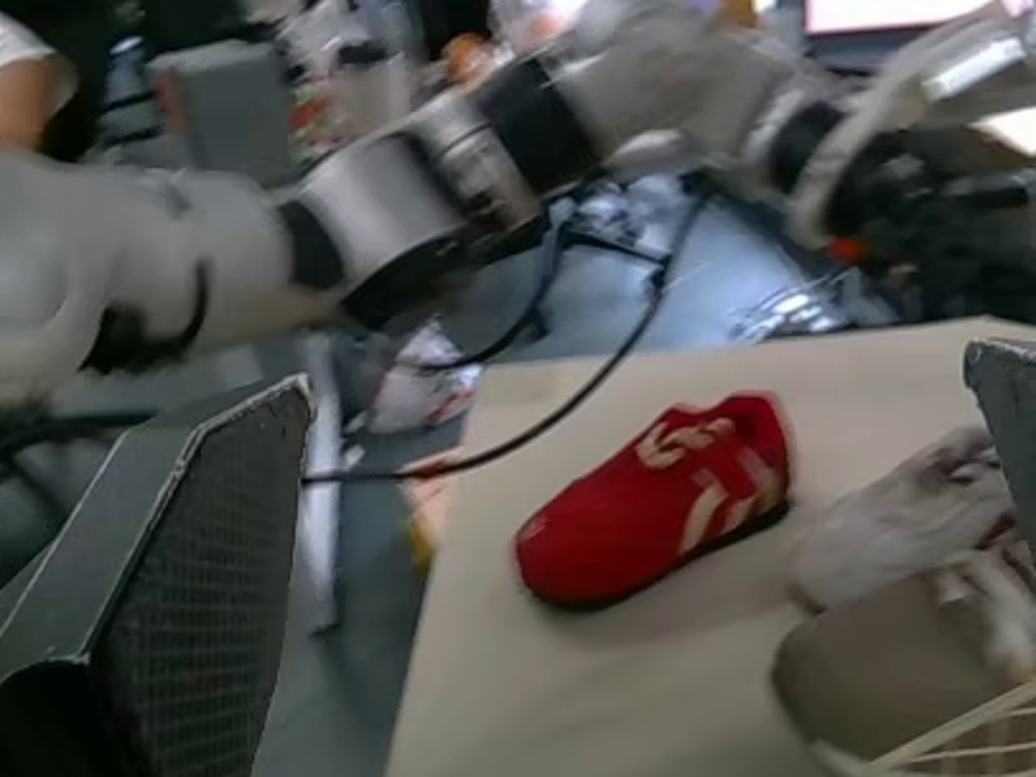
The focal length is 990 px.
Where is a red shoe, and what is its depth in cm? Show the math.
Pixel: (706, 477)
Opposite edges: (520, 569), (786, 434)
Span in pixels = √((786 − 520)² + (569 − 434)²) = 298 px
Physical span ≈ 15.9 cm
Depth = focal length × physical span / span in pixels = 990 × 15.9 / 298 = 52.8 cm
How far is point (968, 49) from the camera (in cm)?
41.4
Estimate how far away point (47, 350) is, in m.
0.306
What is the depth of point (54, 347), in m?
0.309
